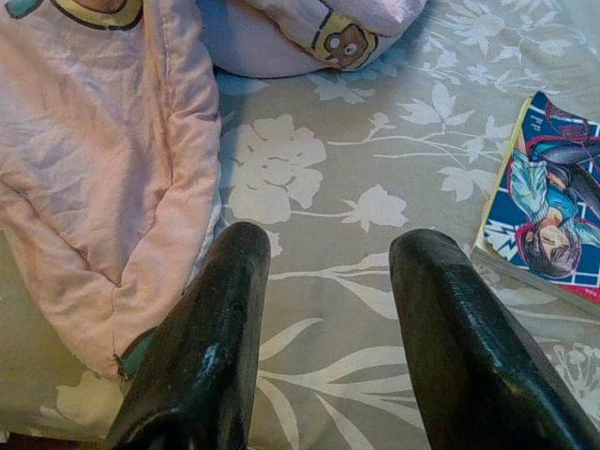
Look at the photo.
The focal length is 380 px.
The surface at (581, 147) or the surface at (542, 340), which one's closer? Answer: the surface at (542, 340)
The surface at (127, 380) or the surface at (135, 133), which one's closer? Answer: the surface at (127, 380)
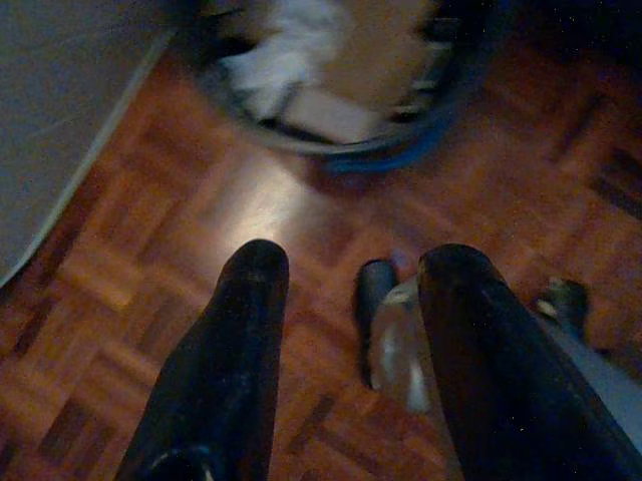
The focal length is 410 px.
The surface at (498, 314) or the surface at (381, 278), which one's closer? Answer: the surface at (498, 314)
The surface at (140, 339) or the surface at (404, 23), which one's closer? Answer: the surface at (404, 23)
